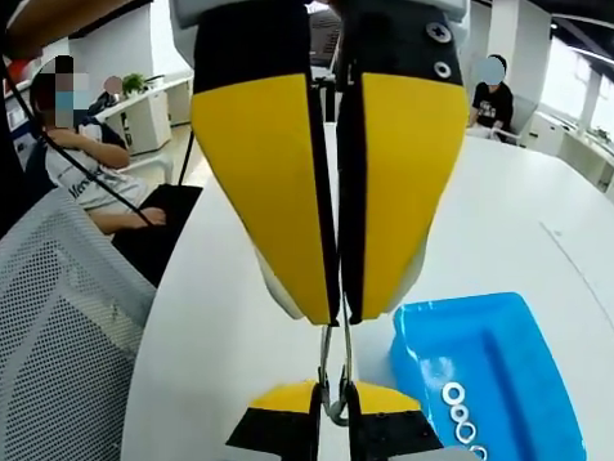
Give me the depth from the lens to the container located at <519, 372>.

Depth: 15.0 centimeters.

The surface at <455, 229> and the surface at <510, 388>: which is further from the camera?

The surface at <455, 229> is the farther one.

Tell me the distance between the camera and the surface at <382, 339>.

Its depth is about 21.1 centimeters.

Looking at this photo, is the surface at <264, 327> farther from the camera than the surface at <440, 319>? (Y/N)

Y

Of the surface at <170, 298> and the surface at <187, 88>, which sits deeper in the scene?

The surface at <187, 88> lies farther out.

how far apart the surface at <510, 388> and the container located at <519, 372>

Estimated: 1.6 centimeters.

